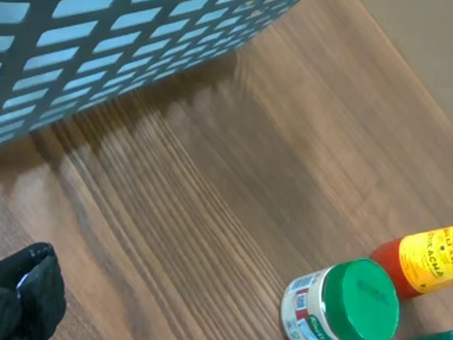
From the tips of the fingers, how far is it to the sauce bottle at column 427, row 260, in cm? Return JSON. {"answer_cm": 39.5}
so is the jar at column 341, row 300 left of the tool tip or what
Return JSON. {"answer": false}
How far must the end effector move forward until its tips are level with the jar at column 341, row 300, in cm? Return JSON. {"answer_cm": 17.5}
